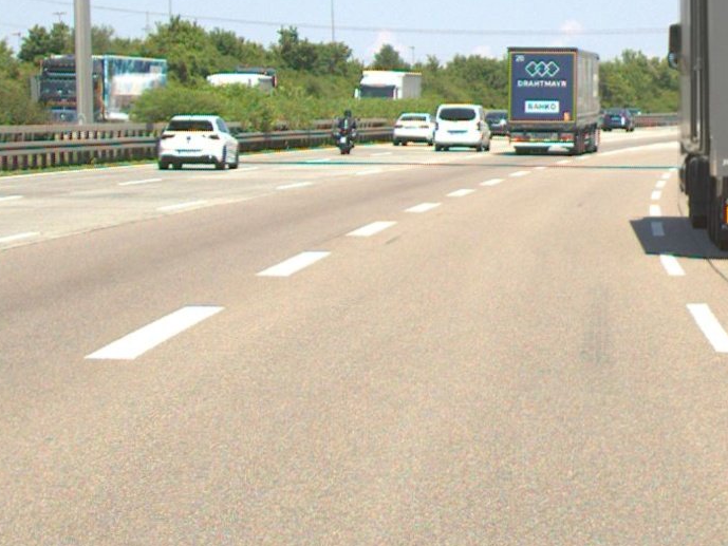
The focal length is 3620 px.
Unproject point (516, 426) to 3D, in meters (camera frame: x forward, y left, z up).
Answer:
(18.05, -0.76, -0.76)

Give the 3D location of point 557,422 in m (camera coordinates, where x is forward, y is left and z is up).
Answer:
(18.48, -0.98, -0.76)

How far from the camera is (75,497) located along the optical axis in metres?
14.7

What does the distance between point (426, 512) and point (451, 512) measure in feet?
0.35

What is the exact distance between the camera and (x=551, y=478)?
1556 cm

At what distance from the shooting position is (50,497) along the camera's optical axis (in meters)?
14.7

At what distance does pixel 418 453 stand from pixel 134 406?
9.33ft

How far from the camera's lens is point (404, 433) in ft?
58.3

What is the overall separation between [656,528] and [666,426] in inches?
171

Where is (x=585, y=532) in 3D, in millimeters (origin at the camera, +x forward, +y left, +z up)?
(13625, -835, -968)

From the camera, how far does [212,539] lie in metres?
13.4

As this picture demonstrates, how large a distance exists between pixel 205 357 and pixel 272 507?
27.7ft

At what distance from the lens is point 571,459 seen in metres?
16.5

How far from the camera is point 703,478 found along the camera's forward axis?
1561 centimetres

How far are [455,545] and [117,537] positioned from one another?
1.25 metres

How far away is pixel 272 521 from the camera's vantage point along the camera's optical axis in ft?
45.6

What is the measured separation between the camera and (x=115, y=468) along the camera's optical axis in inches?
621
